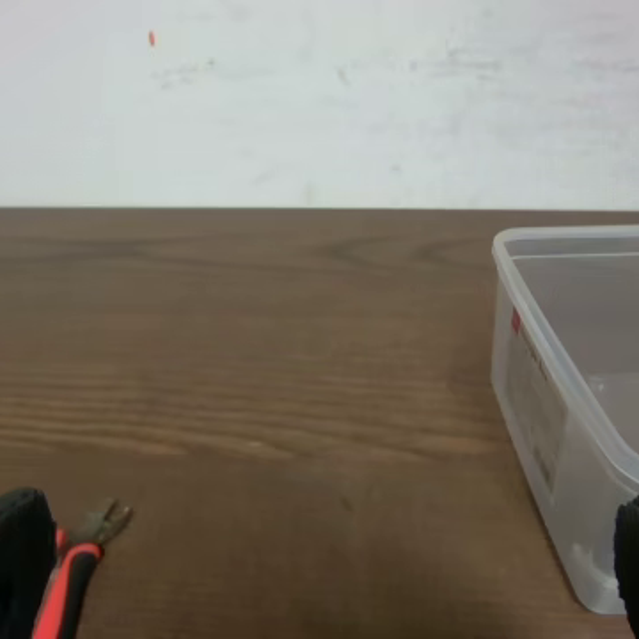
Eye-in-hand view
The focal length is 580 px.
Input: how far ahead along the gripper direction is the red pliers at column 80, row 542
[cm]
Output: 12.4 centimeters
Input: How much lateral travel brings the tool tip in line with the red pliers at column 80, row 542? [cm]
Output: 11.9 centimeters to the left
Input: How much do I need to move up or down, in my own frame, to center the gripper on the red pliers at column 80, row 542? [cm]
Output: 13.9 centimeters down
